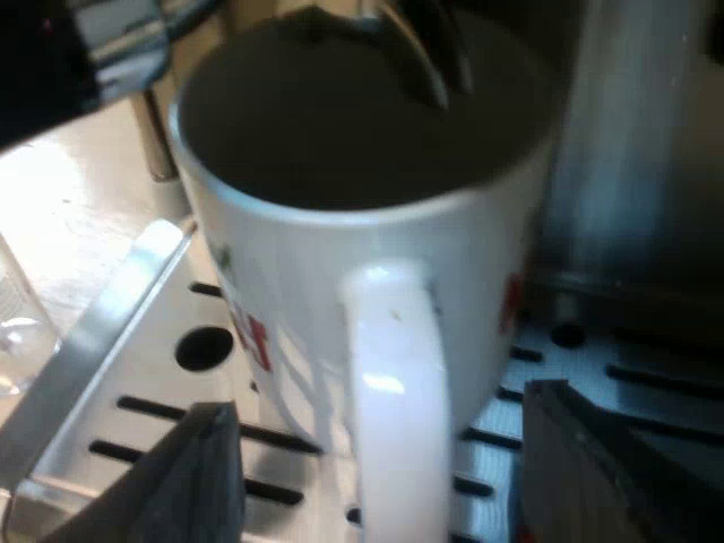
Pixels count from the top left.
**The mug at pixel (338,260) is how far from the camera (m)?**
around 0.130 meters

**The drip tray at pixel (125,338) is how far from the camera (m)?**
around 0.229 meters

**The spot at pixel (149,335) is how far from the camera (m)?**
around 0.229 meters

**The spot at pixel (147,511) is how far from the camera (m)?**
around 0.079 meters

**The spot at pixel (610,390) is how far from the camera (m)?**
around 0.206 meters

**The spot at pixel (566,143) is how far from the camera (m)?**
around 0.191 meters

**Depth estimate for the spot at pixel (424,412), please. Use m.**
around 0.116 meters

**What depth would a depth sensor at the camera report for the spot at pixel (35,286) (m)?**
around 0.322 meters

